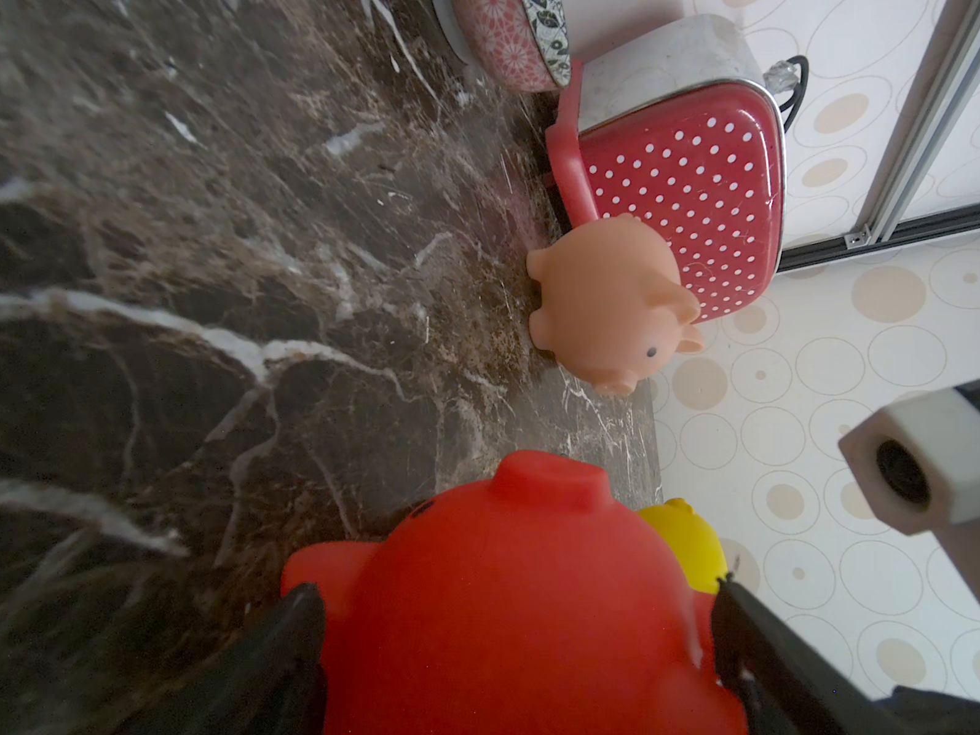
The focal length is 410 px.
Query: Suppose someone stood far beyond both objects, looking straight back toward the camera. Which would be nearer to them, the red plastic piggy bank near <521, 619> or the pale pink piggy bank near <615, 316>?
Result: The pale pink piggy bank.
Query: Scanning the image from left to right, would you reach the pale pink piggy bank near <615, 316> after or before the gripper?
Result: After.
